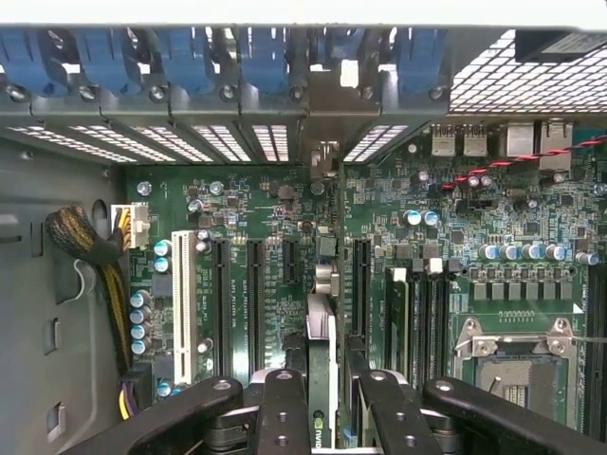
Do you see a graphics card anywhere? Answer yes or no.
yes
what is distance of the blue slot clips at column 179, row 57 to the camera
0.093 metres
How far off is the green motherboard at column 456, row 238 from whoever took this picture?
0.220 metres
